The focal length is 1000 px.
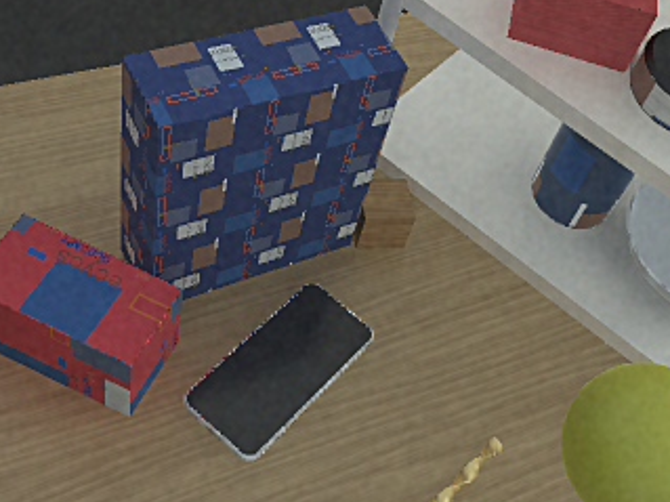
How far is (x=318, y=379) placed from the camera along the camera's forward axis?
2.448 feet

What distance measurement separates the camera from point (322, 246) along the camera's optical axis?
2.648 ft

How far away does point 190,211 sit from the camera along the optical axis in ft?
2.217

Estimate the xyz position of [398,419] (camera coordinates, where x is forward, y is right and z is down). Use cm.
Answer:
(74.8, 4.8, 12.5)

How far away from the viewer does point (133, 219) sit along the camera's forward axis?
0.719 m

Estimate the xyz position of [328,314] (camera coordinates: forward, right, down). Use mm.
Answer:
(779, -4, 48)

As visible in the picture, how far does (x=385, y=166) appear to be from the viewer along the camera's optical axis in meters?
0.873

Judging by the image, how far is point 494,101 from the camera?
92.6 cm

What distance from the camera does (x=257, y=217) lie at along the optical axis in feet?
2.371

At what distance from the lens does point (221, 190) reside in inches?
26.47

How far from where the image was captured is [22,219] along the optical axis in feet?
2.292
